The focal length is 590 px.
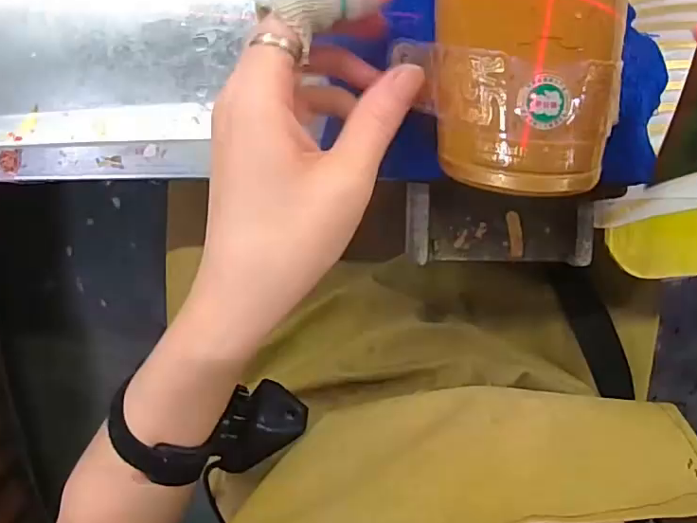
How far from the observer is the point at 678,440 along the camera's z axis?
20.4 centimetres

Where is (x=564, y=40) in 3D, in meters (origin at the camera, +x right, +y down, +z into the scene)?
(0.081, -0.082, 0.198)

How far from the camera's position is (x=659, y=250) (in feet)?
1.06

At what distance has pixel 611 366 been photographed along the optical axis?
40.5 cm

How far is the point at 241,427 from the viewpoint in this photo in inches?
12.12

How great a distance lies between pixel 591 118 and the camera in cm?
21.8

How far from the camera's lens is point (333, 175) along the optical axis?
22.2 cm

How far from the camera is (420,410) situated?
273mm

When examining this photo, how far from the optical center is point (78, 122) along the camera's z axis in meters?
0.33

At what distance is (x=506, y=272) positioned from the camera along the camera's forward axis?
17.64 inches
